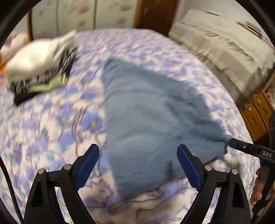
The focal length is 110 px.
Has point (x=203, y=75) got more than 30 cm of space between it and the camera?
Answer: yes
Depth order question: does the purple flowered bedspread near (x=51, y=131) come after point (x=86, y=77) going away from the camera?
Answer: no
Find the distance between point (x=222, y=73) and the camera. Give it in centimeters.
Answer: approx. 71.1 cm
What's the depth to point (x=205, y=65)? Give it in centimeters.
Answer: approx. 85.3 cm
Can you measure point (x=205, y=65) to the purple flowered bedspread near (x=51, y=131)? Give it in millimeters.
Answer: approx. 1275 mm
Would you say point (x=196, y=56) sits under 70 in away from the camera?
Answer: yes
